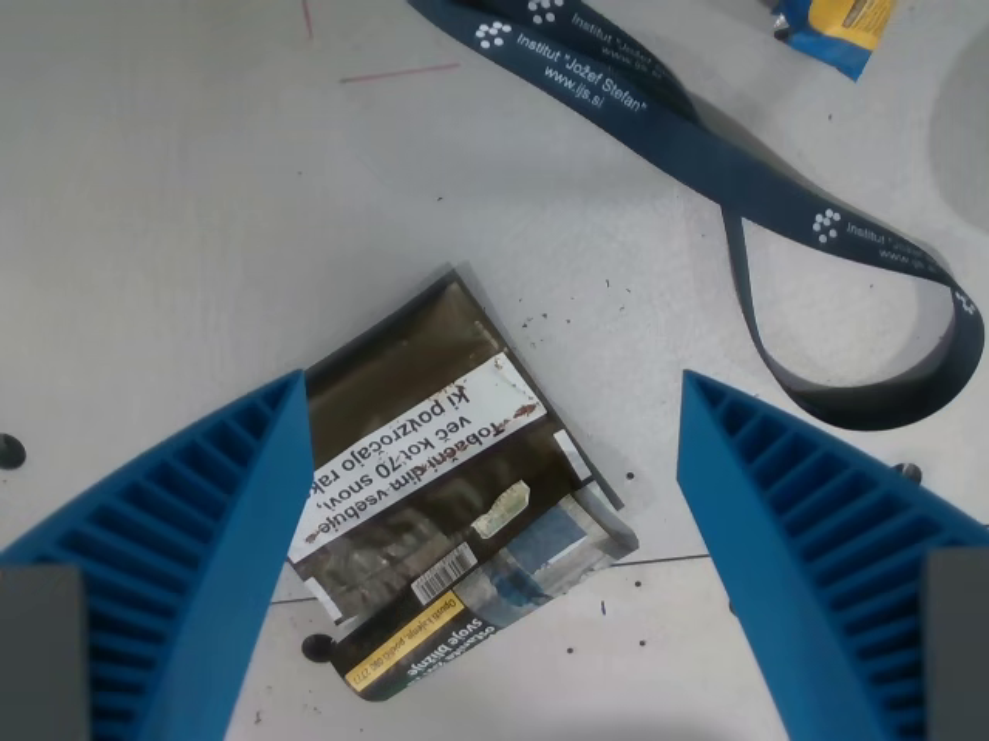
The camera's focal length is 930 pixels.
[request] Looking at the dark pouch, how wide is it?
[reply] roughly 14.3 cm
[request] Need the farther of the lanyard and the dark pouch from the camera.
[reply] It would be the dark pouch.
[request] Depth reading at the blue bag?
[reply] Maybe 31.9 cm.
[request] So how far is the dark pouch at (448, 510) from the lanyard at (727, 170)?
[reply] roughly 18.6 cm
